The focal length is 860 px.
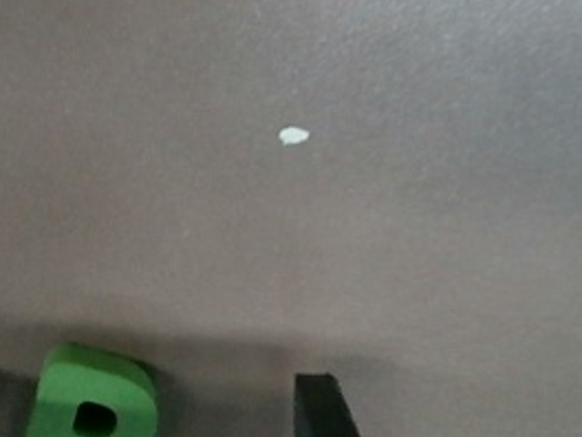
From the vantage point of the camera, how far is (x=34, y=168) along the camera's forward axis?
14.7 centimetres

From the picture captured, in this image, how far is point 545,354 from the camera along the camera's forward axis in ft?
0.573

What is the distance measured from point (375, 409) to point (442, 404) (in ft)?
0.042

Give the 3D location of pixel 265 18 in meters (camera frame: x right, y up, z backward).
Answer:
(-0.004, 0.035, -0.147)

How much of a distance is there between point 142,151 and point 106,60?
0.057ft

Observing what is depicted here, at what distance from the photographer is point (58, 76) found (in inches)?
5.63

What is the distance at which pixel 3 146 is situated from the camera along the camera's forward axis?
145mm

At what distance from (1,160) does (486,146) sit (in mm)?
87

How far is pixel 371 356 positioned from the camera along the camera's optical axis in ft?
0.553

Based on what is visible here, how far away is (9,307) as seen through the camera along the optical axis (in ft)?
0.502

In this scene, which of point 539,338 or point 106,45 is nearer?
point 106,45

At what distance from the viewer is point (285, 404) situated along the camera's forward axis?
16.8 cm

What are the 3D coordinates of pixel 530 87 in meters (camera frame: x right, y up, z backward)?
(0.043, 0.024, -0.159)

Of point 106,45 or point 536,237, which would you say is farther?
point 536,237

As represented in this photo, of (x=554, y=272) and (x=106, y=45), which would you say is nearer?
(x=106, y=45)

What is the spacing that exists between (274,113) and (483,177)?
4.1cm

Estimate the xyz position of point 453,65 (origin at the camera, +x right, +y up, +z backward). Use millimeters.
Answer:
(29, 28, -155)

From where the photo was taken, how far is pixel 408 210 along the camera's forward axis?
0.162 m

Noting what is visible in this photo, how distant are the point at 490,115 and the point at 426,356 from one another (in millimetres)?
47

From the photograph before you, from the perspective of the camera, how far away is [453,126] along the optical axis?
0.159 meters

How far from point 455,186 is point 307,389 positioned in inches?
1.78
